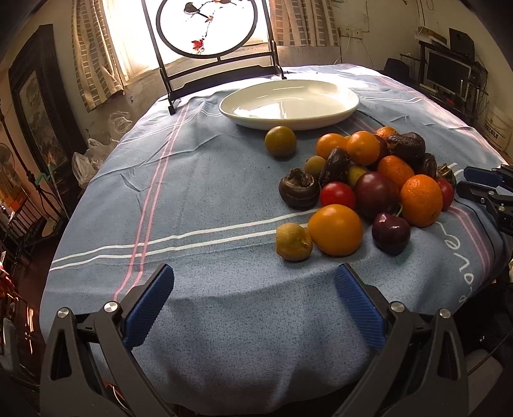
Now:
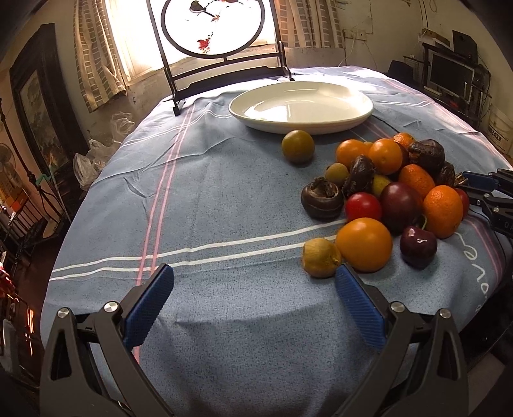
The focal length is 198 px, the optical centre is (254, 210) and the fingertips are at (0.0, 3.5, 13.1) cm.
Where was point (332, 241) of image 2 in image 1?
[305, 227]
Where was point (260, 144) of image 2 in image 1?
[247, 140]
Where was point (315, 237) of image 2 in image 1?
[288, 223]
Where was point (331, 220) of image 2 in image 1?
[307, 209]
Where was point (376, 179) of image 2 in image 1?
[353, 170]
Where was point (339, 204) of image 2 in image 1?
[314, 193]
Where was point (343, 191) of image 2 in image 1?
[319, 182]
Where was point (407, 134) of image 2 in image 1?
[391, 127]
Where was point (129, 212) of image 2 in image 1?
[125, 205]
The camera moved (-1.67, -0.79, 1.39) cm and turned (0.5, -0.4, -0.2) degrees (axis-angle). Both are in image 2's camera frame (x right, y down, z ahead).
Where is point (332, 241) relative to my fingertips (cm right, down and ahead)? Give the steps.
Match in image 1: (305, 227)
Lens distortion: too large to triangulate
Depth ≈ 14.5 cm
Right of the camera ≈ 6.1 cm
Down from the camera ≈ 2.4 cm
Offset = (right, down, depth) - fingertips = (6.1, 2.4, 14.5) - (0.0, 3.5, 13.1) = (6.1, -1.1, 1.4) cm
Between the fingers? no
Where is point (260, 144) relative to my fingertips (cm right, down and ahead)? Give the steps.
Match in image 1: (247, 140)
Lens distortion: too large to triangulate
Depth ≈ 25.9 cm
Right of the camera ≈ 0.9 cm
Down from the camera ≈ -9.1 cm
Offset = (right, down, depth) - fingertips = (0.9, -9.1, 25.9) - (0.0, 3.5, 13.1) = (0.9, -12.6, 12.8) cm
Between the fingers? no
